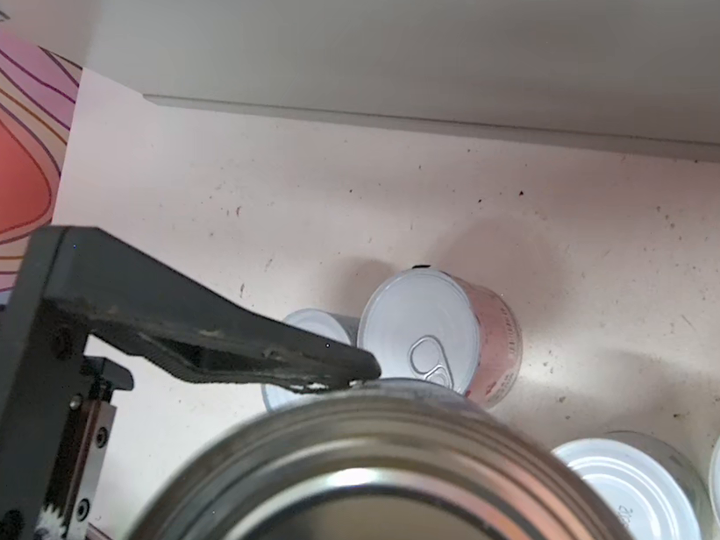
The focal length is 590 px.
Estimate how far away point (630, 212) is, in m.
0.321
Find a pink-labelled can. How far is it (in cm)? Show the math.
Position in the image: (441, 330)
Endpoints: (365, 309), (521, 356)
Size in pixels = sqrt((521 - 365)^2 + (356 - 309)^2) = 163 px
Real size: about 9.1 cm
Distance from the camera = focal length * real size / size in pixels = 590 * 9.1 / 163 = 32.9 cm
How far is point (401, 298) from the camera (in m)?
0.325
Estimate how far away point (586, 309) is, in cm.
32.7
